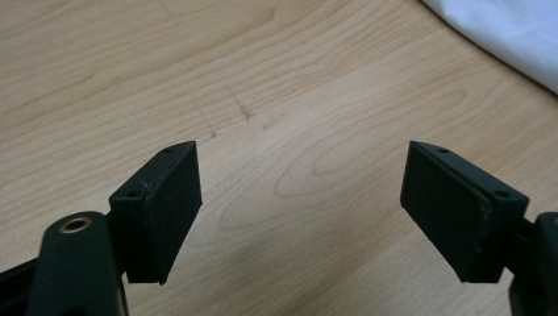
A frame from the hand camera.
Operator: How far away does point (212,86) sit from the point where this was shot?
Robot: About 17.0 cm from the camera.
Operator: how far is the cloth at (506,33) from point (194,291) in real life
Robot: Best guess: 23.4 cm.
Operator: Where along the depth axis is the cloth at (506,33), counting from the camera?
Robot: The depth is 18.2 cm.
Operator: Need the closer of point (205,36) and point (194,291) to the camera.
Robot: Should be point (194,291).
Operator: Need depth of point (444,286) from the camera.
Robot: Looks like 11.3 cm.
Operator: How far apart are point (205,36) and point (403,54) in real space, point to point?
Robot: approx 13.1 cm
